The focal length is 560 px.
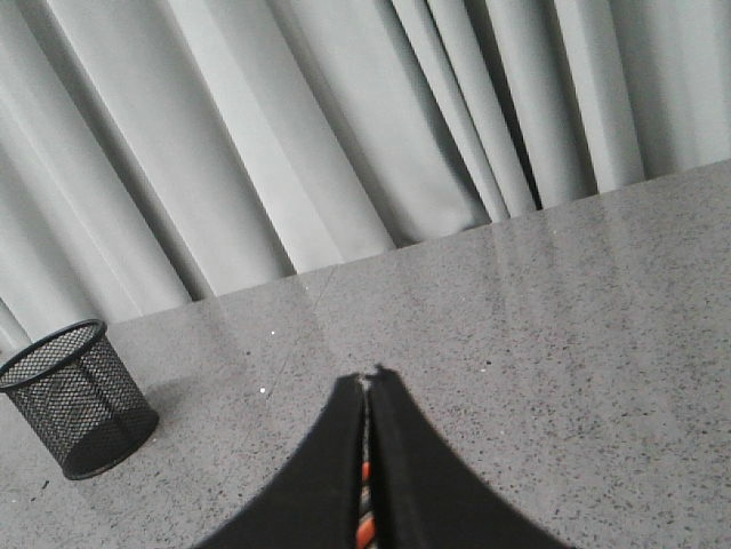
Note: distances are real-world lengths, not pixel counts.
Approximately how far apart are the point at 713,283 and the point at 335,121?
1.340 ft

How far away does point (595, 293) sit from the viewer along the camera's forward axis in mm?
416

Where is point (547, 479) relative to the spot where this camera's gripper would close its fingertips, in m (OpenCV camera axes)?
(0.089, 0.077, 0.166)

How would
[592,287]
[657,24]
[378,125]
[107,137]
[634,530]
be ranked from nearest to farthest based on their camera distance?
[634,530] → [592,287] → [657,24] → [378,125] → [107,137]

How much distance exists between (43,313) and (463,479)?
85.9cm

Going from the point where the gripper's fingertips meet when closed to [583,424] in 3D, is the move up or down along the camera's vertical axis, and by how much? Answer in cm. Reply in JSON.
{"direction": "down", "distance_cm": 5.7}

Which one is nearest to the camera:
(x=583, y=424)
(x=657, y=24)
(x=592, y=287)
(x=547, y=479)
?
(x=547, y=479)

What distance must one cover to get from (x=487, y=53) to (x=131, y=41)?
0.382 metres

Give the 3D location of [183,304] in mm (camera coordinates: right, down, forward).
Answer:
(-246, 55, 740)

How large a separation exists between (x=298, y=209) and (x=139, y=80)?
0.735 ft

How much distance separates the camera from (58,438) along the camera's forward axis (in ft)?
1.455

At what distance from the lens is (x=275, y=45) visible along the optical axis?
1.950 ft

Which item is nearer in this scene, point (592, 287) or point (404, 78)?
point (592, 287)

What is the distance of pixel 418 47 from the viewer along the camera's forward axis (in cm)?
56.9

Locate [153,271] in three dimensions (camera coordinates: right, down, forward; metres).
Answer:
(-0.279, 0.011, 0.725)

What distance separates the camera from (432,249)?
1.969ft

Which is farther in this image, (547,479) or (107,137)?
(107,137)

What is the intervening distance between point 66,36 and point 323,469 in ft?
2.214

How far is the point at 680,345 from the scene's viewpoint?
33.5 centimetres

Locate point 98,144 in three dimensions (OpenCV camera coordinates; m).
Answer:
(-0.332, -0.144, 0.691)

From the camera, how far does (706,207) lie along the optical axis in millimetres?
472

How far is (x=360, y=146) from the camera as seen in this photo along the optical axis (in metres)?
0.640

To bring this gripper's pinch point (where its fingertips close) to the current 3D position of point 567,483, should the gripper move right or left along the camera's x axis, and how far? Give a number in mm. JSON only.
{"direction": "right", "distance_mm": 96}

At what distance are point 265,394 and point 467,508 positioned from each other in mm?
414

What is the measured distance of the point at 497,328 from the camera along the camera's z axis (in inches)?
16.59

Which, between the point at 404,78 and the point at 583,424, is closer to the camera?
the point at 583,424

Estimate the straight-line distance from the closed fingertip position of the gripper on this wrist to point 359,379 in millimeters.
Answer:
318
